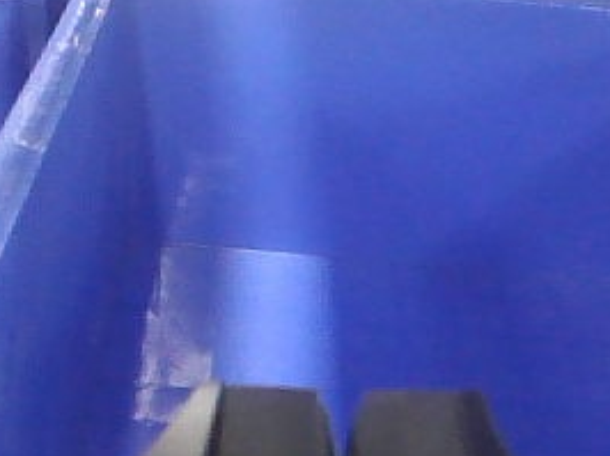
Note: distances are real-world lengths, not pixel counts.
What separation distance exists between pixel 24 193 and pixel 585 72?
34.6 cm

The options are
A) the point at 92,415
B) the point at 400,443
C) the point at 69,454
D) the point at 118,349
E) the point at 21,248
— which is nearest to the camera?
the point at 400,443

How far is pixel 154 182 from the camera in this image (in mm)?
632

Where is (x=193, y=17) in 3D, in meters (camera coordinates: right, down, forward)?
(-0.058, -0.110, 0.589)

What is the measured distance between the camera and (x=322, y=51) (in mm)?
598

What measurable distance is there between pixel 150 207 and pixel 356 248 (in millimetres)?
121

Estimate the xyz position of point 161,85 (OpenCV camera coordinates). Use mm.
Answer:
(-77, -77, 608)

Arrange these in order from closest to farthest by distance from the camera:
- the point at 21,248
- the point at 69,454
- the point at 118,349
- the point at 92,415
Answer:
the point at 21,248 → the point at 69,454 → the point at 92,415 → the point at 118,349

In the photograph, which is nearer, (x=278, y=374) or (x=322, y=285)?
(x=278, y=374)

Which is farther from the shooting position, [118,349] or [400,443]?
[118,349]

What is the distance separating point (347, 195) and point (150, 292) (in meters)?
0.123

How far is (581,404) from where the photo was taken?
0.564 meters

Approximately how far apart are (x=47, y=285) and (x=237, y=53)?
0.789 ft

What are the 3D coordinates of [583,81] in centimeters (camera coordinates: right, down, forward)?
(14.9, -7.9, 60.3)

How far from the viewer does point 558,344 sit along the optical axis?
60.5 centimetres

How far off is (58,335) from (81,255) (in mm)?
52

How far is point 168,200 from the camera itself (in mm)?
640

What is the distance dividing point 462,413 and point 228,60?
504 mm

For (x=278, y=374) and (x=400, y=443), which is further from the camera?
(x=278, y=374)

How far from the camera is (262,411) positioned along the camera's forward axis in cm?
11.7

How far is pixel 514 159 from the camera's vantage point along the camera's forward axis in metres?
0.626

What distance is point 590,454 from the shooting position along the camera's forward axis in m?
0.532

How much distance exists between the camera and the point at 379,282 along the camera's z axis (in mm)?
641
